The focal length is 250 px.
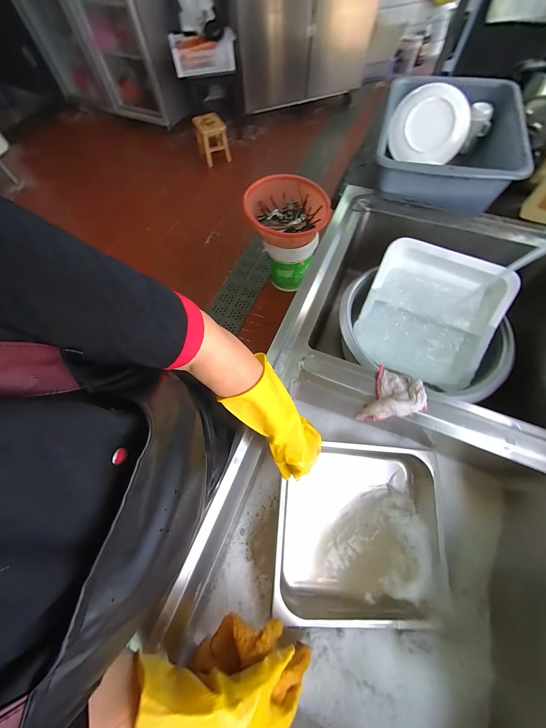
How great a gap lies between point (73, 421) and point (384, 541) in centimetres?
64.8

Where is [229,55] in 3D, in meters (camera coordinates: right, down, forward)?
(-0.319, -2.268, 1.829)

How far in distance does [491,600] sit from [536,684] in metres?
0.101

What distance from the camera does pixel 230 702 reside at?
0.287 metres

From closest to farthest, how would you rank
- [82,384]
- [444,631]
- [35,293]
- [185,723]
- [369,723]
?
[35,293], [82,384], [185,723], [369,723], [444,631]

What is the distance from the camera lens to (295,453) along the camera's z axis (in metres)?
0.398

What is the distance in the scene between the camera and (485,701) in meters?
0.412

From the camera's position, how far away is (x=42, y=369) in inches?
5.89

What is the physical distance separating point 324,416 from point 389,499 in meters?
0.236

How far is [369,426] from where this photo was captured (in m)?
0.606

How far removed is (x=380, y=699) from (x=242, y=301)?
1.572 metres

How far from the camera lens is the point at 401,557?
20.71 inches

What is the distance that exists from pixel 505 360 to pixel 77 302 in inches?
31.90

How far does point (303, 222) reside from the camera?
1245 millimetres

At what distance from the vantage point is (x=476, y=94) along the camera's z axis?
0.807m

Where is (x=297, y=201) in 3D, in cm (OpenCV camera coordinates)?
(13.1, -87.9, 134.6)

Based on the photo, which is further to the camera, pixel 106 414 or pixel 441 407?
pixel 441 407

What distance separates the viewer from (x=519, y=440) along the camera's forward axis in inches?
17.53

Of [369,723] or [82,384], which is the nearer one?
[82,384]

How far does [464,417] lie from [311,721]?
1.883 feet

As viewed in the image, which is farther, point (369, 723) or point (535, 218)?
point (535, 218)

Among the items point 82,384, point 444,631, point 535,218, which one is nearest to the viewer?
point 82,384

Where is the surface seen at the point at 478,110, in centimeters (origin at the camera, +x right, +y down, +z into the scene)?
(66.5, -82.1, 80.5)
